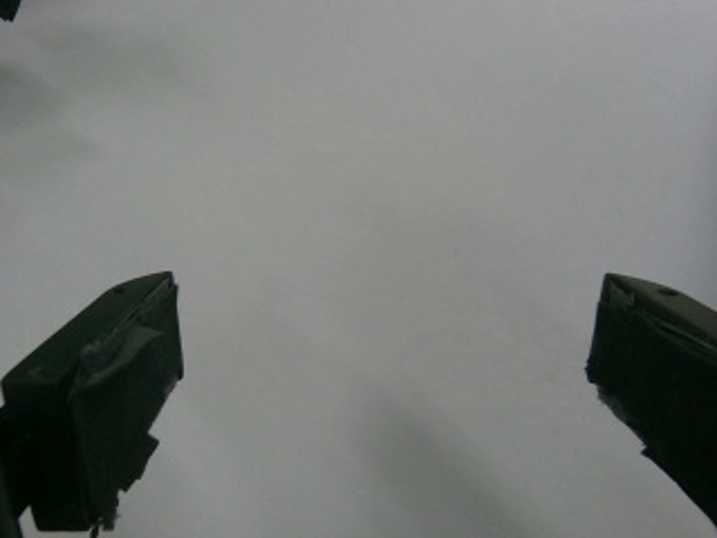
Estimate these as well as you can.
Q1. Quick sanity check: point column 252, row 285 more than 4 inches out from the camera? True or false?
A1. true

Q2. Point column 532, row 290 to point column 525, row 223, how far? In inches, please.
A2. 1.3

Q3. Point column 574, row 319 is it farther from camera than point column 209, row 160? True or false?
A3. false

